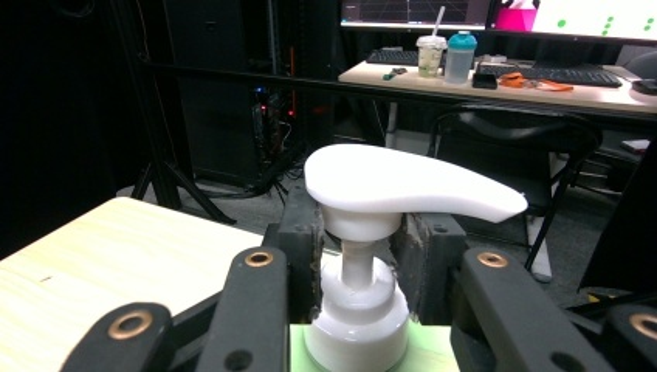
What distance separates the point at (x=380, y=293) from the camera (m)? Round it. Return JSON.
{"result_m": 0.10}
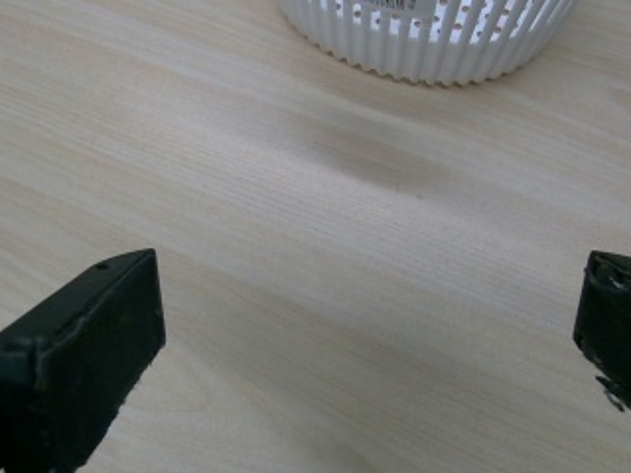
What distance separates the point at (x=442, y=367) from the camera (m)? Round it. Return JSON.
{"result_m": 0.16}
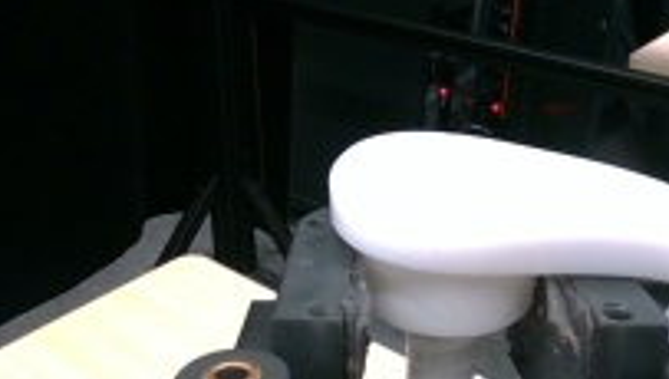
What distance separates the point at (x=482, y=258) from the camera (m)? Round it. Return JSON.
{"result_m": 0.08}
